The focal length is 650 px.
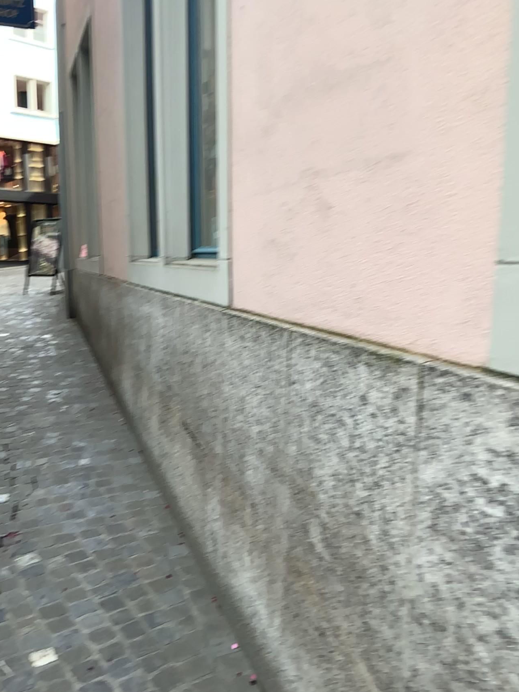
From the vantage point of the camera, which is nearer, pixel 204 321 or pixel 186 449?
pixel 204 321

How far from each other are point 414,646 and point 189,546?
65.8 inches

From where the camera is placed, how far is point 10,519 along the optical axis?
3.16 m

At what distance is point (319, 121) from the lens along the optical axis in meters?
1.58

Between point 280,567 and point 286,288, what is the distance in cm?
79

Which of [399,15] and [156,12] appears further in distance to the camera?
[156,12]

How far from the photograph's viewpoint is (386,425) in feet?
4.28

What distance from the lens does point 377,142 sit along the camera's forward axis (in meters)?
1.35

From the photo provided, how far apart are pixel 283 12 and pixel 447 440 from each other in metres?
1.26

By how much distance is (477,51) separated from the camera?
41.9 inches

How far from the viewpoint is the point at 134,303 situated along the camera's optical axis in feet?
12.3

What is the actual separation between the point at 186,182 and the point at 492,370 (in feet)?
8.43

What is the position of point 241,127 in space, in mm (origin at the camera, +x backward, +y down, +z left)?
(-2091, -704, 60)

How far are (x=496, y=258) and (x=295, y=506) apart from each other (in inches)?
37.3

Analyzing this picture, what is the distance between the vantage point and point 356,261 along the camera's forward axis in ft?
4.74

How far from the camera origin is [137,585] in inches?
102

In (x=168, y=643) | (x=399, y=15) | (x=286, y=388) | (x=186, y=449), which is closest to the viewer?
(x=399, y=15)

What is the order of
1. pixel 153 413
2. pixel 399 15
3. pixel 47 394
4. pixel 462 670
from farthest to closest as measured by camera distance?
pixel 47 394
pixel 153 413
pixel 399 15
pixel 462 670

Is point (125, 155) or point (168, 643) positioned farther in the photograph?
point (125, 155)

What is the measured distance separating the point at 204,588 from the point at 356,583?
1277 millimetres

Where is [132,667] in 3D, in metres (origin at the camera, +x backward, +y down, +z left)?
(-2.15, 1.08, 0.43)

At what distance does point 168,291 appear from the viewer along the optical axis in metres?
2.96

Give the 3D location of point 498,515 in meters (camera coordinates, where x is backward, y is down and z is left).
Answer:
(-1.02, 0.27, -0.38)
